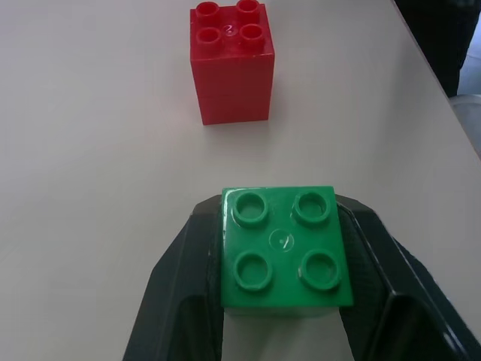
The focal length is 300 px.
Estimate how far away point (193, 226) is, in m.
0.072
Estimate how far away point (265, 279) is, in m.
0.068
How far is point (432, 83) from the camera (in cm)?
15.0
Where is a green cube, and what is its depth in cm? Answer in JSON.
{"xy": [284, 250], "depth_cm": 7.3}
